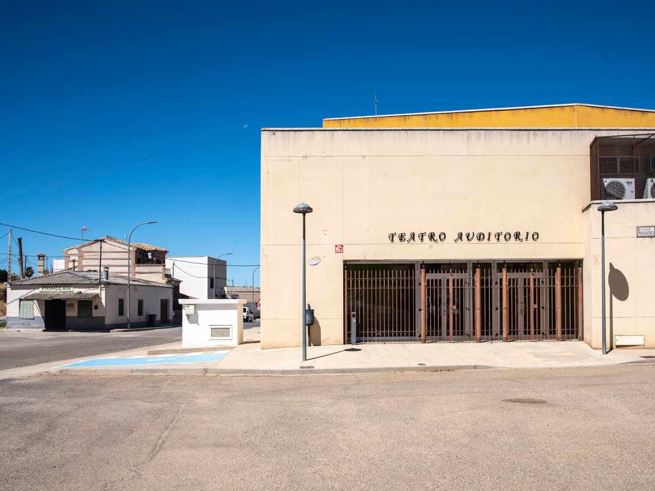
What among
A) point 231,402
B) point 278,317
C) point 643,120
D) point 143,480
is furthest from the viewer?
point 643,120

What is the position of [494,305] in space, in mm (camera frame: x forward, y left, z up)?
(17865, -5185, -1877)

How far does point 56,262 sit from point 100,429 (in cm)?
6957

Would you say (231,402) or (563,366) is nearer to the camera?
(231,402)

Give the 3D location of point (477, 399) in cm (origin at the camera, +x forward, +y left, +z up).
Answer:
(958, -249, -256)

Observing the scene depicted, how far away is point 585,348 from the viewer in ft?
53.2

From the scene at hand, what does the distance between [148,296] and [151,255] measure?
53.2 feet

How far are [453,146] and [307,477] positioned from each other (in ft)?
45.8

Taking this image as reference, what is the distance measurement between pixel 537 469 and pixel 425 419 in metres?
2.41

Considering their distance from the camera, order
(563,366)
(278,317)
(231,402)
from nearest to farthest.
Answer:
(231,402)
(563,366)
(278,317)

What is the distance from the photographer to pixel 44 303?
4195cm

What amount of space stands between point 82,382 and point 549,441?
9.71m

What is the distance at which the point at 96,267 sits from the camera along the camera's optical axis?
198 feet

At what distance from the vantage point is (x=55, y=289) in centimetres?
4171

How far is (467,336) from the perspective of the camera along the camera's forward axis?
17828 millimetres

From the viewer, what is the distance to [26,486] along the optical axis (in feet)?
18.6

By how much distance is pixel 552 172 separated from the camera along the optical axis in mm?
17908

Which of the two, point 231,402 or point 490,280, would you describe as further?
point 490,280

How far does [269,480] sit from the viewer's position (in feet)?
19.0

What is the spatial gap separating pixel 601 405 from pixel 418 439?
3.45 metres

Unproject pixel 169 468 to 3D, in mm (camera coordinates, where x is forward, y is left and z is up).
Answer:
(6223, 1720, -2423)

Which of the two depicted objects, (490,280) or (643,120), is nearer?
(490,280)

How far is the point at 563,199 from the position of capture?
703 inches
